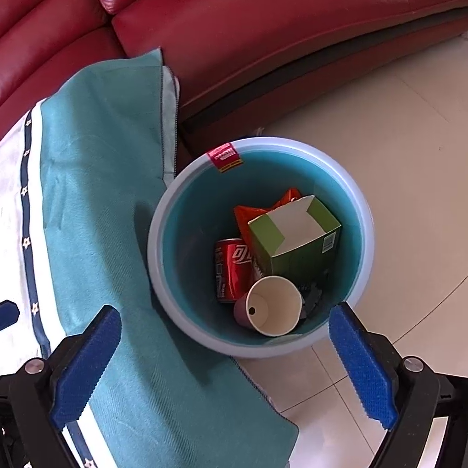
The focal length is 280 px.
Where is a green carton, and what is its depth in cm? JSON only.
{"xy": [294, 239], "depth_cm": 31.7}
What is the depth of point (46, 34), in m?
0.621
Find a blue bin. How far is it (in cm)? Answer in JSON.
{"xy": [366, 230], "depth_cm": 24.6}
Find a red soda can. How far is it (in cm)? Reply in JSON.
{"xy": [230, 269], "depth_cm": 41.4}
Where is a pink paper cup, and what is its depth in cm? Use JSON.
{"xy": [272, 306], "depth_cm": 33.3}
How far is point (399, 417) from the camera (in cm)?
4.9
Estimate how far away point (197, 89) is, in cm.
48.0
